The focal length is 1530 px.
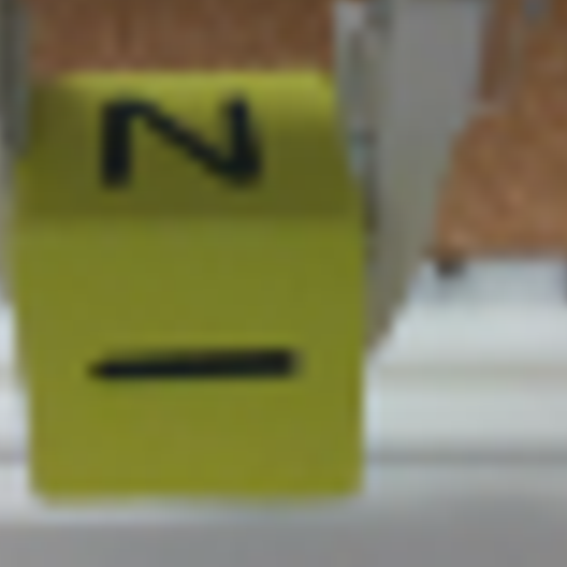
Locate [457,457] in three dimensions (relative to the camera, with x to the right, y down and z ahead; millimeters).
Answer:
(28, 29, 251)

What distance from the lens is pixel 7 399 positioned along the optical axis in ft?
0.844

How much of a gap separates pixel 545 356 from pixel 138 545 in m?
0.074

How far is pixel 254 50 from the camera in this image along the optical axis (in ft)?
0.964

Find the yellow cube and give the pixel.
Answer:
(196,283)

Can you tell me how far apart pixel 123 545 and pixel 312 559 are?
1.21 inches

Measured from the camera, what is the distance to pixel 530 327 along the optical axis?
259 millimetres

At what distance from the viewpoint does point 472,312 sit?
25.9cm

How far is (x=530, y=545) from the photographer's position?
24.5 centimetres

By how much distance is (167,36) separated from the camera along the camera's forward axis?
297 mm

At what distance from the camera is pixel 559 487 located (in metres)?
0.249

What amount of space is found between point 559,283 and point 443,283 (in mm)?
19

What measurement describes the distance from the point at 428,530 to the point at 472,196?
2.25 inches

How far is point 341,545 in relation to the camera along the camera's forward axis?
24.7 cm

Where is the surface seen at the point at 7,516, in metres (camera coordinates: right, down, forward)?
(-0.045, 0.038, 0.250)
